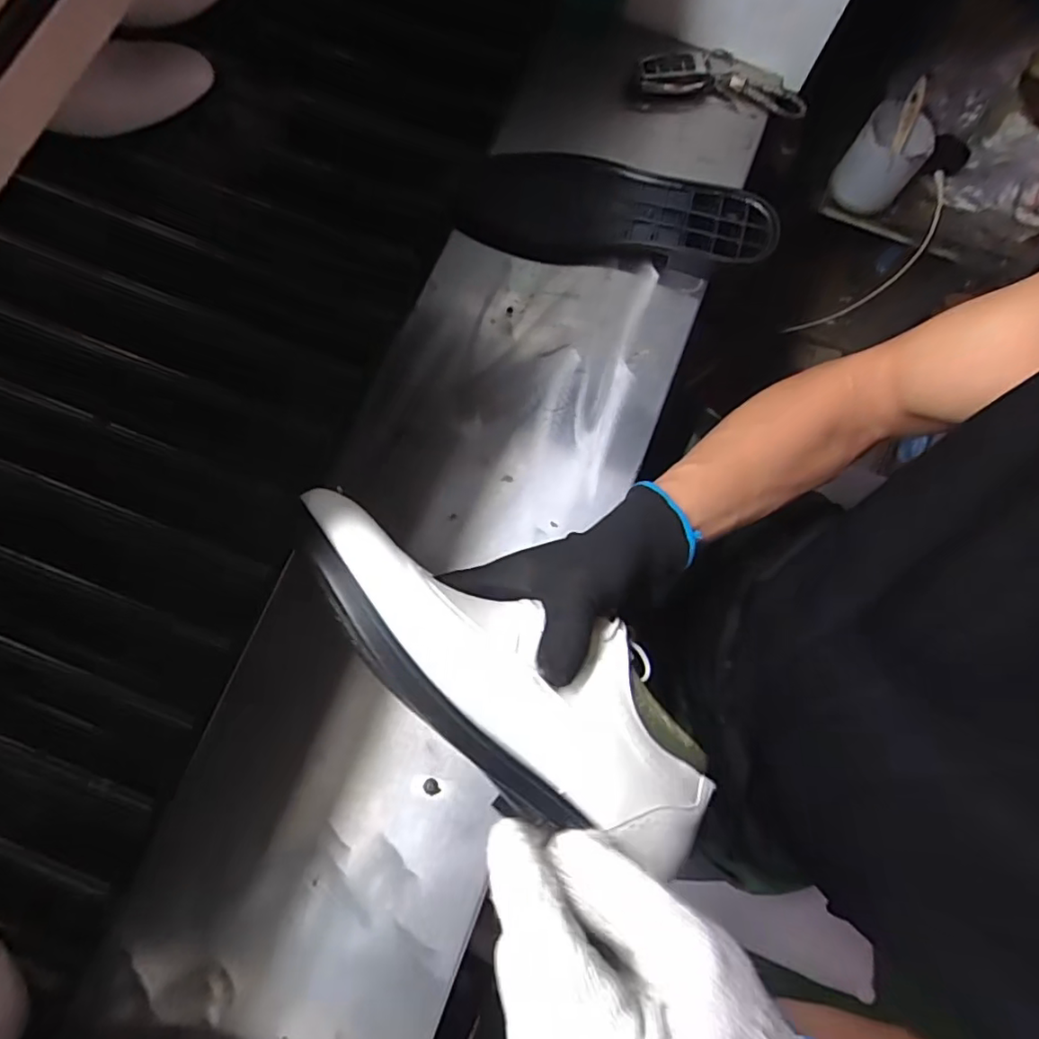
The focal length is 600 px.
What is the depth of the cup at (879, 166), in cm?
79.3
